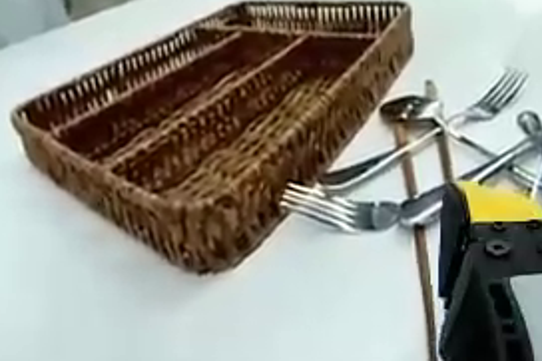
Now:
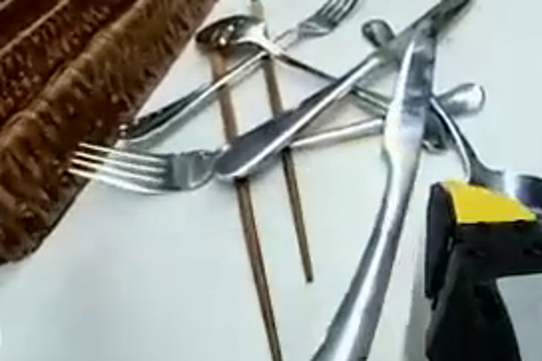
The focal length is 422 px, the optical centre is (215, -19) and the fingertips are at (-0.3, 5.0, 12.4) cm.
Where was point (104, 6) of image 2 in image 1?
[298, 70]
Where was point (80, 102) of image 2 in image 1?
[296, 152]
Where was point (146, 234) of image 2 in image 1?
[337, 261]
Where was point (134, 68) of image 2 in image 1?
[334, 130]
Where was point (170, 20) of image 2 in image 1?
[361, 93]
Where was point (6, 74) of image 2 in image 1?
[216, 118]
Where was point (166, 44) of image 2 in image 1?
[358, 112]
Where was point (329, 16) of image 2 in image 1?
[492, 104]
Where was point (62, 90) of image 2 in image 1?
[288, 141]
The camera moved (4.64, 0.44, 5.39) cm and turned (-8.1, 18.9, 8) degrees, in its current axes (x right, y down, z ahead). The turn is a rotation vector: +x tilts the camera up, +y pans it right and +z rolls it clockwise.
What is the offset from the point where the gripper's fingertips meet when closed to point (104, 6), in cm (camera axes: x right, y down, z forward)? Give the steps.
Match in image 1: (298, 70)
Lens distortion: too large to triangulate
Depth by eye ≈ 34.3 cm
Right of the camera ≈ -9.3 cm
Down from the camera ≈ 2.1 cm
From the fingertips = (right, down, depth) - fingertips = (-9.3, 2.1, 34.3) - (-0.3, 5.0, 12.4) = (-9.0, -2.9, 21.9) cm
If I closed now, would that point be between the fingertips? no
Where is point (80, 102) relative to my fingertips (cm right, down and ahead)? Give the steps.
Match in image 1: (296, 152)
Lens distortion: too large to triangulate
Depth by eye ≈ 19.6 cm
Right of the camera ≈ -6.7 cm
Down from the camera ≈ 6.0 cm
From the fingertips = (right, down, depth) - fingertips = (-6.7, 6.0, 19.6) - (-0.3, 5.0, 12.4) = (-6.4, 1.0, 7.2) cm
If I closed now, would that point be between the fingertips? no
